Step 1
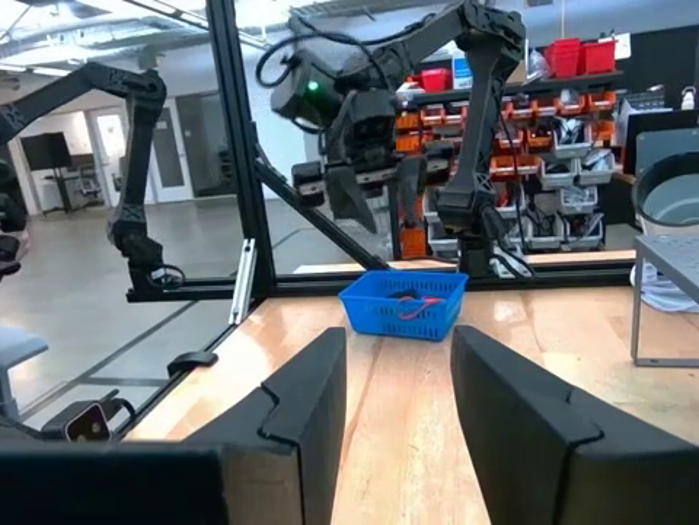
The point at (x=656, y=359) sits 48.7 centimeters from the camera.
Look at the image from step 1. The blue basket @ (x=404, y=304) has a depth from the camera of 59.2 centimeters.
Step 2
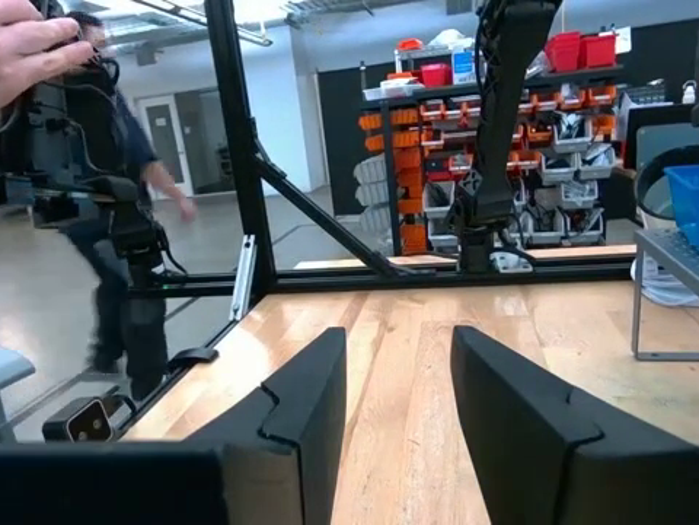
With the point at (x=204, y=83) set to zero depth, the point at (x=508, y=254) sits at -378.6 centimeters.
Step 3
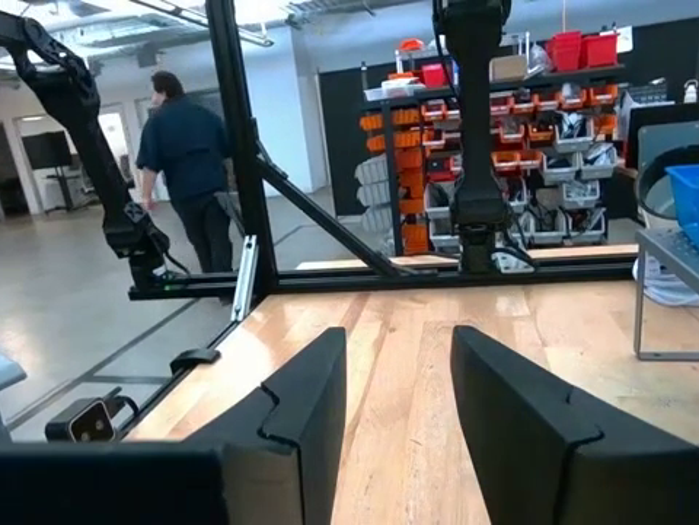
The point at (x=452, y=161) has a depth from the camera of 244.7 centimeters.
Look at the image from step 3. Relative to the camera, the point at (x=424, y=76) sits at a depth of 246.4 centimeters.
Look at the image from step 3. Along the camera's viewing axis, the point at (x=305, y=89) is 472.4 centimeters out.
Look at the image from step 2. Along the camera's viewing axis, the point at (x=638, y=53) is 383.3 centimeters out.
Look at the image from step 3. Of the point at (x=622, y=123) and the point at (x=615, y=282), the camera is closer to the point at (x=615, y=282).
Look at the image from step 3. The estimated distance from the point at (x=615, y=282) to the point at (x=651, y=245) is 30.2 centimeters.
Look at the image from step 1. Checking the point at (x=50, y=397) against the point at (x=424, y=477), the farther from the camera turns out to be the point at (x=50, y=397).
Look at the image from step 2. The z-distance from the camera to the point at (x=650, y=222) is 57.3 centimeters.
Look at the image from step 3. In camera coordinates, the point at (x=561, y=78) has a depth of 204.9 centimeters.
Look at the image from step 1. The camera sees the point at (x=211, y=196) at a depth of 475.4 centimeters.
